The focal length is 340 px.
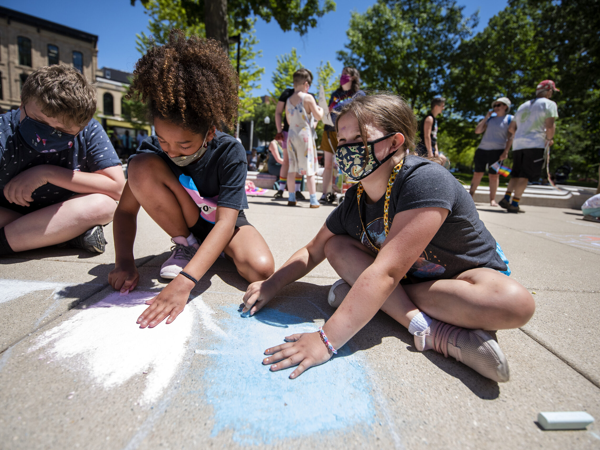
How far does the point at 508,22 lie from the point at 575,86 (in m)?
7.31

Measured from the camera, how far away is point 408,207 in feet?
4.16

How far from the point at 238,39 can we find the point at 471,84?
47.6 feet

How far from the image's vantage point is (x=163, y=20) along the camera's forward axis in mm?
14711

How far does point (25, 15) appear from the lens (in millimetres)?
27798

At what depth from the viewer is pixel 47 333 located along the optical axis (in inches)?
53.1

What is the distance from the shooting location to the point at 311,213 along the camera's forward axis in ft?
15.4

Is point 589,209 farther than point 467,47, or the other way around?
point 467,47

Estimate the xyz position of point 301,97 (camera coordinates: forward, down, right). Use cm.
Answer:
(491, -185, 2)

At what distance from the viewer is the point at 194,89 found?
1.59 metres

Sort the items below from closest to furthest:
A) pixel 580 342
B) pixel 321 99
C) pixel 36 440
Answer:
1. pixel 36 440
2. pixel 580 342
3. pixel 321 99

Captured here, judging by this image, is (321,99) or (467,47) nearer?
(321,99)

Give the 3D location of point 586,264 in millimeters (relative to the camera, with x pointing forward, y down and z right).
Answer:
(2800, 323, 2366)

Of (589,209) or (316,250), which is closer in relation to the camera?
(316,250)

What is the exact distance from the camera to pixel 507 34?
18.4 meters

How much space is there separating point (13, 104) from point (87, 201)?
36.9 meters

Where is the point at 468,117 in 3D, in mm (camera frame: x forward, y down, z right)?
(20184, -6427, 10061)

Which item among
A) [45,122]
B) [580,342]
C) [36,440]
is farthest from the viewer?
[45,122]

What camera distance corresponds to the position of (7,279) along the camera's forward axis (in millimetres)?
1860

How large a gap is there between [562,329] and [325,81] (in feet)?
86.7

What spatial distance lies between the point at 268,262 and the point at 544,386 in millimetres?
1329

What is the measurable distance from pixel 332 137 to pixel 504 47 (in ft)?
62.9

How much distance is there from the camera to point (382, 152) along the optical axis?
4.74 feet
